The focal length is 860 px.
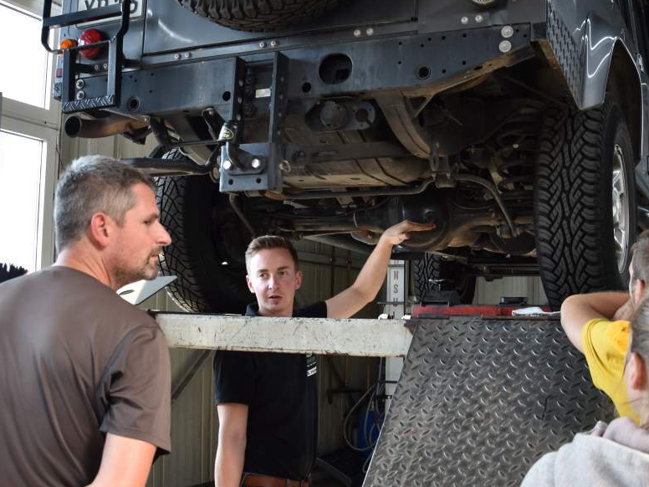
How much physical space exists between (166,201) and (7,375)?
6.98 feet

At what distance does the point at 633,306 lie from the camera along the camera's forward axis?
70.5 inches

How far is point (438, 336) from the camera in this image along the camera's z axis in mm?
2357

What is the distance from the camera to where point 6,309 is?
1.72 m

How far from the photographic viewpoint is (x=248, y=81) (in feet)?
9.84

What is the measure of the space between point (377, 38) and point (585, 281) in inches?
43.6

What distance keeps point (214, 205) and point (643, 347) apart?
2.93 metres

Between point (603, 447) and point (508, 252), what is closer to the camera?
point (603, 447)

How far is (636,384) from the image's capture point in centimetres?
124

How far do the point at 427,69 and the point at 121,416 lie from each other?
1.56 meters

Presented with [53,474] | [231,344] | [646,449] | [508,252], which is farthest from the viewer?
[508,252]

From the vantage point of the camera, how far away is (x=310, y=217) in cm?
417

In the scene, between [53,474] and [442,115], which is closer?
[53,474]

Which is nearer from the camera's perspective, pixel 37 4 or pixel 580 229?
pixel 580 229

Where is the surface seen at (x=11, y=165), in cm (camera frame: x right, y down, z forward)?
(-220, -55, 616)

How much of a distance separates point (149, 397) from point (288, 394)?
1.57 meters

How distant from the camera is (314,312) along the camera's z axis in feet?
11.2

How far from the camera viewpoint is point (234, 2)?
280 centimetres

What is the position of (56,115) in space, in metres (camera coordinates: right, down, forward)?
(-1.94, -0.93, 6.35)

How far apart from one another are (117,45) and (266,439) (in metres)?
1.53

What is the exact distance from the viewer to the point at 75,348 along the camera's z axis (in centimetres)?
166

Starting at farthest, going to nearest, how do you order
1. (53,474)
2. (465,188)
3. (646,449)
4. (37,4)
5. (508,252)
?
1. (37,4)
2. (508,252)
3. (465,188)
4. (53,474)
5. (646,449)

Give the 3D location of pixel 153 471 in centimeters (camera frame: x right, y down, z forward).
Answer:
(-147, 197, 754)
